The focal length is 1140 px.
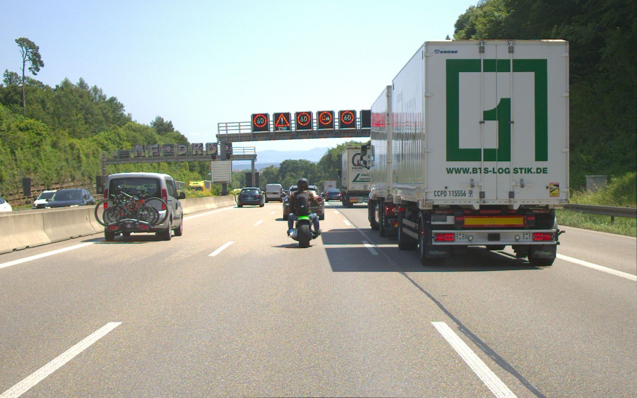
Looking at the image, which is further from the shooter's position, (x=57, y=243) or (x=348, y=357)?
(x=57, y=243)

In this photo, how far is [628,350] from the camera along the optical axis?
10.5 metres

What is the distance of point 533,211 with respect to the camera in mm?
19856

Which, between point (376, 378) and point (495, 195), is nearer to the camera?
point (376, 378)

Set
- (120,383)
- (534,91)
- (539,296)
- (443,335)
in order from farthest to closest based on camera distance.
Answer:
(534,91)
(539,296)
(443,335)
(120,383)

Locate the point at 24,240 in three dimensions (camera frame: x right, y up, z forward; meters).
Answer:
(-6.61, -1.03, 25.77)

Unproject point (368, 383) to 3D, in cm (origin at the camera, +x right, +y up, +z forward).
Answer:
(40, -144, 871)

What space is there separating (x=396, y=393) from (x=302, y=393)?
681 millimetres

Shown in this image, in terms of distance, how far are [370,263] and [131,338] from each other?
35.1 feet

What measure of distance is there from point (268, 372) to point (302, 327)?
2763 mm

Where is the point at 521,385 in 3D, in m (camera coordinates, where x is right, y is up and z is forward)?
(1.56, -1.43, 8.62)

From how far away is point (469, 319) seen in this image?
12841 mm

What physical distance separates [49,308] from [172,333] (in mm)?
2781

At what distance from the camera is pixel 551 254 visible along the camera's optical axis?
1975cm

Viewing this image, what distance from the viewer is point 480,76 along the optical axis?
19.3m

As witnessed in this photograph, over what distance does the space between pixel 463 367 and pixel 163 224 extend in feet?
66.5

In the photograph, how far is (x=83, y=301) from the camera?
14.6 metres

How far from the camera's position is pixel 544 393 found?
837 cm

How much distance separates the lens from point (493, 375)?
29.6ft

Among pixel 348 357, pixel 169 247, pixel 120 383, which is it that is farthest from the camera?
pixel 169 247

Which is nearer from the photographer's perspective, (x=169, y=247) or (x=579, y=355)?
(x=579, y=355)

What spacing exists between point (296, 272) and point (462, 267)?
3.09 m

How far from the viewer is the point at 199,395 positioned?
8.09 m
